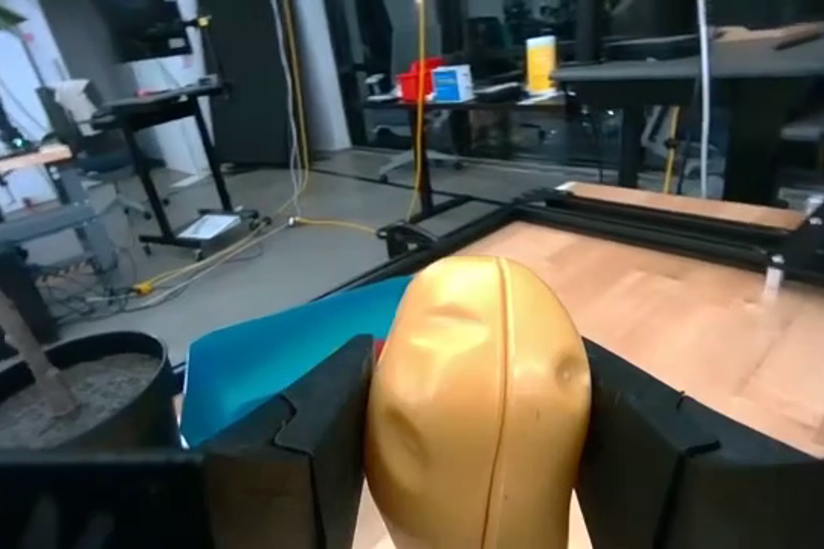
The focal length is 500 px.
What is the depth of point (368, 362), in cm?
9.5
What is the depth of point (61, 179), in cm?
257.4
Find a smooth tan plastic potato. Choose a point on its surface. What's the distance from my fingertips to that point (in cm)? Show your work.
Where the fingertips would meet: pixel (457, 365), depth ≈ 11.0 cm
Smooth tan plastic potato: pixel (479, 400), depth ≈ 7.0 cm
Ahead = object depth - fingertip depth = 7.0 - 11.0 = -4.0 cm
Right of the fingertips ≈ 0.0 cm
Down from the fingertips ≈ -0.2 cm
Total distance = √(ahead² + right² + down²) = √((-4.0)² + 0.0² + (-0.2)²) = 4.0 cm
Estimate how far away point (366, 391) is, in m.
0.092
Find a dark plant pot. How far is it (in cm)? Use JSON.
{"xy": [49, 398], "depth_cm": 27.8}
